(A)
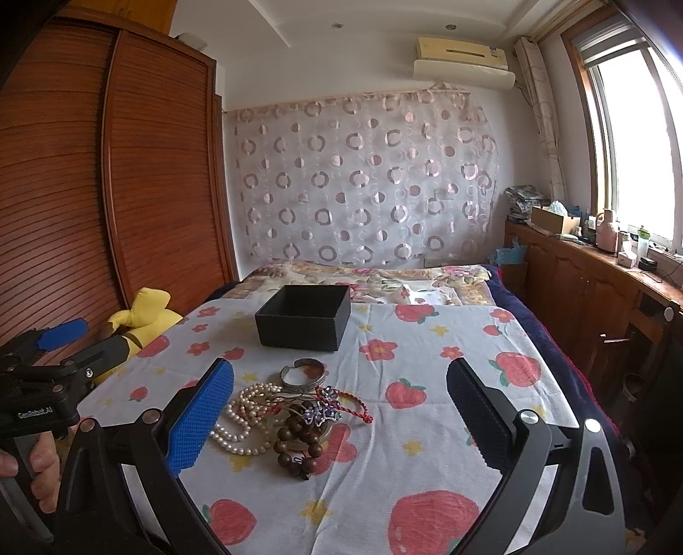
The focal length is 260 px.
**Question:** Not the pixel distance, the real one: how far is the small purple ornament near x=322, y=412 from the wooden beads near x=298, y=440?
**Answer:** My estimate is 3.8 cm.

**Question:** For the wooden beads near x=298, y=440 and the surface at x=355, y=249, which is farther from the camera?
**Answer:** Probably the surface at x=355, y=249.

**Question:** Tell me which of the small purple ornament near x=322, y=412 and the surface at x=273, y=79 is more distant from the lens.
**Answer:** The surface at x=273, y=79 sits farther back.

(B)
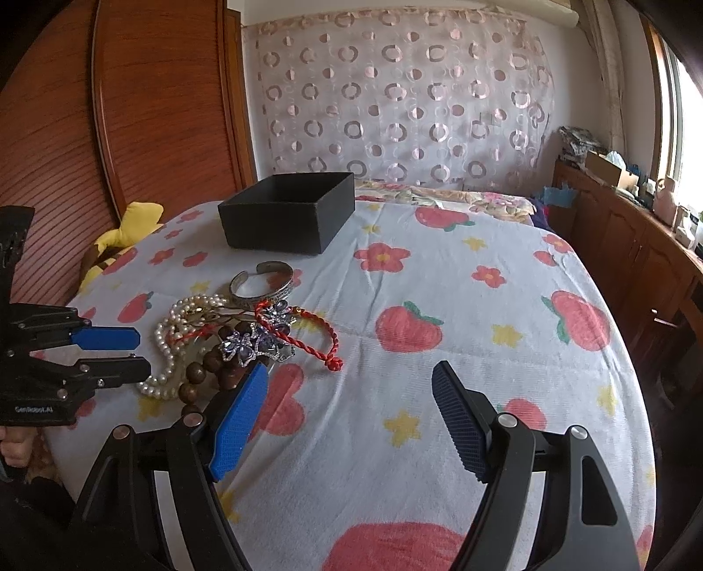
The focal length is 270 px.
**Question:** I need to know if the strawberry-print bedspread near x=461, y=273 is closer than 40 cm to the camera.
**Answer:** yes

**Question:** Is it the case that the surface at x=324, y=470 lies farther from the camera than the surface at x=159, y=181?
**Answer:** no

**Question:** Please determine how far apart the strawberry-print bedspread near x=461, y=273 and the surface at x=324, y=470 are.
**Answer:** Estimated: 20.6 cm.

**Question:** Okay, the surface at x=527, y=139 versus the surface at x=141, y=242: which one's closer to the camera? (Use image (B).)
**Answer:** The surface at x=141, y=242.

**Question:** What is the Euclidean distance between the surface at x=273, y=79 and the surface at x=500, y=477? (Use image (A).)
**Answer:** approx 272.3 cm

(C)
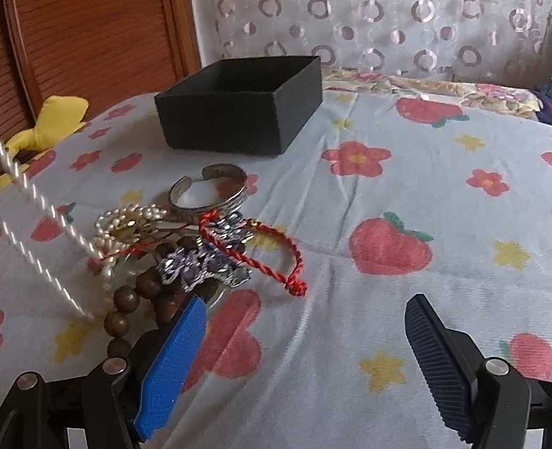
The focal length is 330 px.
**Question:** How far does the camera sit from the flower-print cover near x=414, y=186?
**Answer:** Roughly 22.2 cm from the viewpoint.

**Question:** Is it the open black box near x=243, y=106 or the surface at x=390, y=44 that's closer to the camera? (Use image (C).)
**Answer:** The open black box near x=243, y=106 sits closer.

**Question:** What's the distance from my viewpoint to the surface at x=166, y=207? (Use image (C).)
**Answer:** Depth: 23.9 cm.

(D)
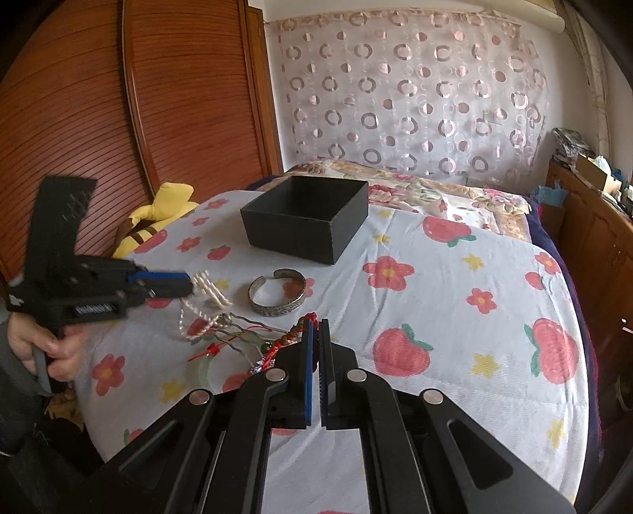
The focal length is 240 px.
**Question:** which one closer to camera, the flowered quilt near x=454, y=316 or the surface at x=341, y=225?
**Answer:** The nearer one is the flowered quilt near x=454, y=316.

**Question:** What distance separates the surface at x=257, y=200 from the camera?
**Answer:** 31.6 cm.

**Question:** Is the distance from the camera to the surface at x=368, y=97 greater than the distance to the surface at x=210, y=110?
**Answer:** yes

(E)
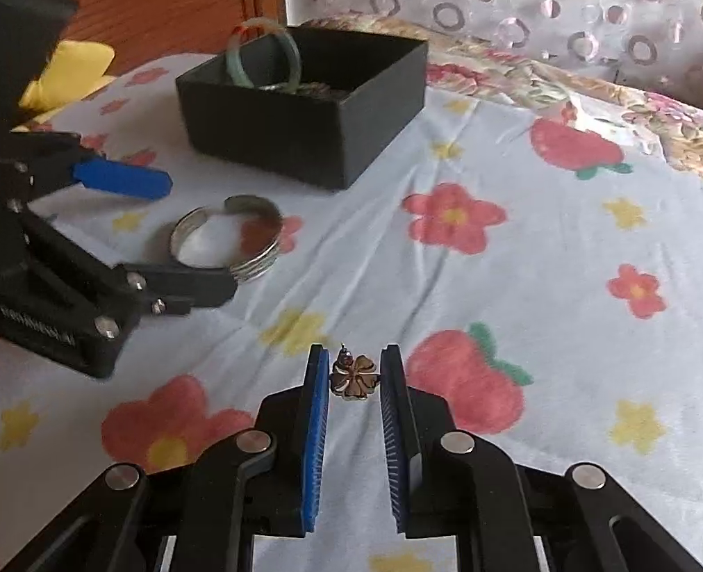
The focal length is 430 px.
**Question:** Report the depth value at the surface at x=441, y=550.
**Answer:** 11.9 cm, roughly.

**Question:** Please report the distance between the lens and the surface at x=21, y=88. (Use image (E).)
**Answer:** 8.8 cm, roughly.

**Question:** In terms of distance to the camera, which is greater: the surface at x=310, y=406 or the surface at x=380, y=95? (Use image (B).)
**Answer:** That would be the surface at x=380, y=95.

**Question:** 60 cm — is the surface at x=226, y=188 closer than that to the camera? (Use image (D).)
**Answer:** no

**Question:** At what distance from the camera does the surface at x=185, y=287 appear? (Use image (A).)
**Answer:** Looks like 110.0 cm.

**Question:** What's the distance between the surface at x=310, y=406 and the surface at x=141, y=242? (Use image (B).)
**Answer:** Around 44.9 cm, point to point.

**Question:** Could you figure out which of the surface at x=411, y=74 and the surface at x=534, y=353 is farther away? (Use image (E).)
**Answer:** The surface at x=411, y=74 is the more distant one.

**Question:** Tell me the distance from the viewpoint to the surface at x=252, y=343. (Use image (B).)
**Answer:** The depth is 15.2 cm.

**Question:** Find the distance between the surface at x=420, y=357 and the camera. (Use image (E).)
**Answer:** About 16.9 cm from the camera.

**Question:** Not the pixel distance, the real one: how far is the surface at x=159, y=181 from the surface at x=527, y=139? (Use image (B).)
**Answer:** Approximately 223.2 cm.

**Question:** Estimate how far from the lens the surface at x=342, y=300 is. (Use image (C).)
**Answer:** The surface at x=342, y=300 sits about 16.0 cm away.

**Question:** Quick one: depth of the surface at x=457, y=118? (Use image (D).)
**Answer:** Roughly 138.8 cm from the viewpoint.

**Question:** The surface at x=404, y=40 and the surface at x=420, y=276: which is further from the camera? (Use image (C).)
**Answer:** Probably the surface at x=404, y=40.

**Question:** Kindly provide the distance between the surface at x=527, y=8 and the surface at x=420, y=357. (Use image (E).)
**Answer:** That's roughly 199.2 cm.

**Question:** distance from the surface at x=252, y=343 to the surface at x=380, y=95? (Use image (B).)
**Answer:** That's roughly 206.6 cm.

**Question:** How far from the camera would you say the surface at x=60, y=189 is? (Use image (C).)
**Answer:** Roughly 29.6 cm.

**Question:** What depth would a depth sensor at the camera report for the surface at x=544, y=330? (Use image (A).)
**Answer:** Looks like 78.2 cm.

